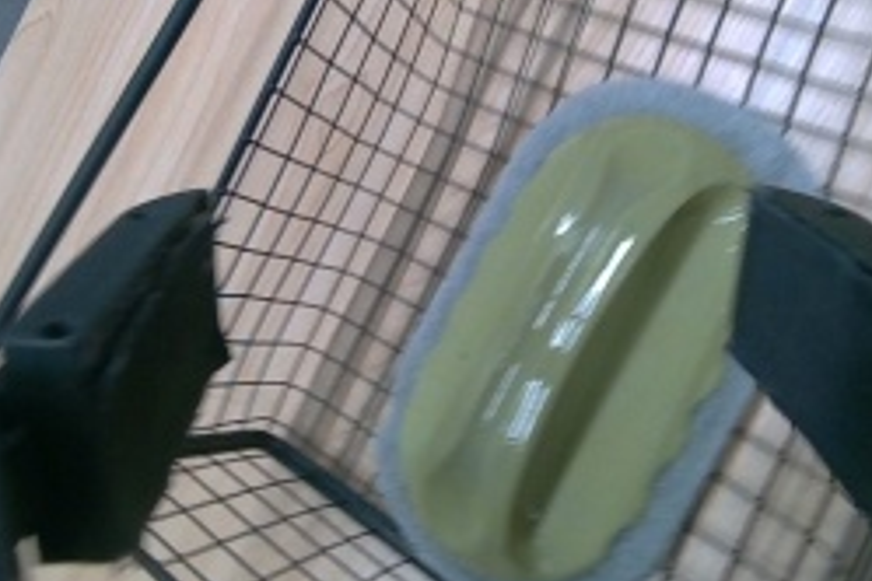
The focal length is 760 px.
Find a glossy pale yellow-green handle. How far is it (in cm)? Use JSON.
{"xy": [572, 372], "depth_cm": 16.7}
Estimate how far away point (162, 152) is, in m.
0.291
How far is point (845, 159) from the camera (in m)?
0.190
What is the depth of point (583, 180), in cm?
18.4
